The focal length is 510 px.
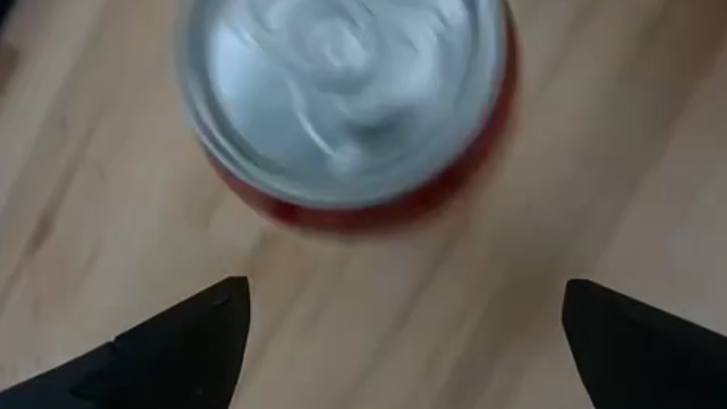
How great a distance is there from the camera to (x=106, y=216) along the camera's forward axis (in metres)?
0.22

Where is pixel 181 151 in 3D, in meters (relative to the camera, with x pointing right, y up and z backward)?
(-0.076, 0.022, -0.215)

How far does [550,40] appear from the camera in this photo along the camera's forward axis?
0.642 ft

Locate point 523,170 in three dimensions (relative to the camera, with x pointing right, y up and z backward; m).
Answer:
(0.060, 0.013, -0.194)

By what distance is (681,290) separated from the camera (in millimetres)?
183

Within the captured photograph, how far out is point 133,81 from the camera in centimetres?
22.0

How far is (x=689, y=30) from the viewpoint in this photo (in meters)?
0.19

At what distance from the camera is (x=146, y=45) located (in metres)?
0.22

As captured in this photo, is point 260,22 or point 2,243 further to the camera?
point 2,243

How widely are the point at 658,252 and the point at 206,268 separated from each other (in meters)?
0.17

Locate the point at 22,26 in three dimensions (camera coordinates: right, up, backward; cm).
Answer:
(-15.2, 8.0, -22.9)

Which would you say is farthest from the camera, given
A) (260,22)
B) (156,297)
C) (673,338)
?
(156,297)

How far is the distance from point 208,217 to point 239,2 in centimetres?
12.8

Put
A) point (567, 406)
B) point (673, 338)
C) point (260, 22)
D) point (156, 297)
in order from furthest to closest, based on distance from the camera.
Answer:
1. point (156, 297)
2. point (567, 406)
3. point (260, 22)
4. point (673, 338)

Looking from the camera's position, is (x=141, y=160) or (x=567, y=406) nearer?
(x=567, y=406)

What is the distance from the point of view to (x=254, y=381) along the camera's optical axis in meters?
0.20

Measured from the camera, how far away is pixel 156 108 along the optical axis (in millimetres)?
218

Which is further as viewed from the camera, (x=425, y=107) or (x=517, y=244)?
(x=517, y=244)

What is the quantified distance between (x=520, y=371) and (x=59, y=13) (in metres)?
0.25

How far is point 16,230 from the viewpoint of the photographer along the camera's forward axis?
224 millimetres

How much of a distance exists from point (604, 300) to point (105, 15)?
22.7 cm

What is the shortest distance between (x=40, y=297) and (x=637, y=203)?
0.809 ft
